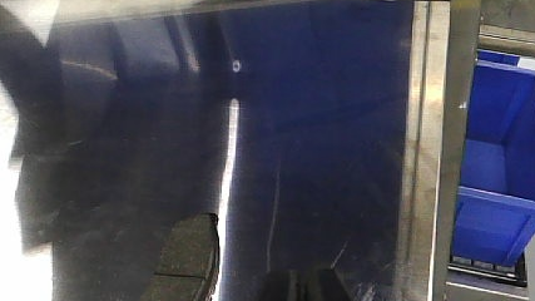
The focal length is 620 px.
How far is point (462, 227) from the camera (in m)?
1.030
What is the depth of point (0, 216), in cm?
43.1
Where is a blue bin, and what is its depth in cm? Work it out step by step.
Position in the image: (503, 108)
Edge pixels: (503, 263), (526, 70)
Size in the image = sqrt((526 - 503)^2 + (263 - 70)^2) = 194 px
Real size ≈ 36.7 cm
Depth = focal length * real size / size in the image = 620 * 36.7 / 194 = 117.3 cm
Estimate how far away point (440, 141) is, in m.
0.455
